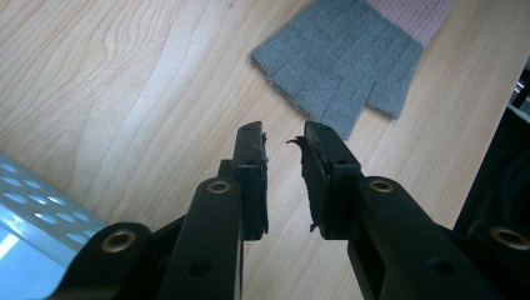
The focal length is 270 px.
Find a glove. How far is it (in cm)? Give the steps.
Location: (338, 60)
Edges: (293, 19), (411, 76)
Size in pixels = √((411 - 293)² + (76 - 19)²) = 131 px
Real size ≈ 10.6 cm
Distance = focal length · real size / size in pixels = 270 · 10.6 / 131 = 21.8 cm
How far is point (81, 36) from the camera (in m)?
0.18
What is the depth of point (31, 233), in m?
0.09
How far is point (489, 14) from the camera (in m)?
0.25
